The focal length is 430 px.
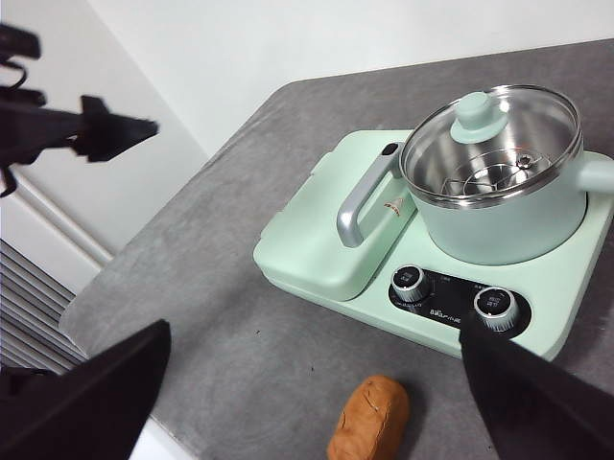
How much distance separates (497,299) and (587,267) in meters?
0.082

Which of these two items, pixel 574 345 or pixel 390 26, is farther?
pixel 390 26

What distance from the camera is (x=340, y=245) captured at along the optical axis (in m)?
0.479

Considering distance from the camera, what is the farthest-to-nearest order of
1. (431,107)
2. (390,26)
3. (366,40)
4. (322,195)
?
(366,40) > (390,26) > (431,107) > (322,195)

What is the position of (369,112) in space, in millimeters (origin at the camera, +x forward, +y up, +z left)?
(830, 223, -106)

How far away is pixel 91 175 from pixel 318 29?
0.925m

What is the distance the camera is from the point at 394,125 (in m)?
0.760

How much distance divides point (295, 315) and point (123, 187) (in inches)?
46.48

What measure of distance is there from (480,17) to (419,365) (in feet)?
2.014

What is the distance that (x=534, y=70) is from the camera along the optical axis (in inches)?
26.71

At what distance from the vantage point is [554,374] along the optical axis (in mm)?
88

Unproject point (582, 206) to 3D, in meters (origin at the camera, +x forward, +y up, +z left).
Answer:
(0.389, 0.020, -0.240)

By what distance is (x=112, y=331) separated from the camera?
0.726 m

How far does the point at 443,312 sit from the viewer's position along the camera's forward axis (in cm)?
40.1

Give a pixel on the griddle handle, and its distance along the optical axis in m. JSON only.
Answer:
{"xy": [360, 206], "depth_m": 0.457}

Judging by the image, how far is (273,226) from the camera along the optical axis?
564mm

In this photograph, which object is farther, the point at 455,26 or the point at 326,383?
the point at 455,26

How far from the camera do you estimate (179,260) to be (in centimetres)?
78.1
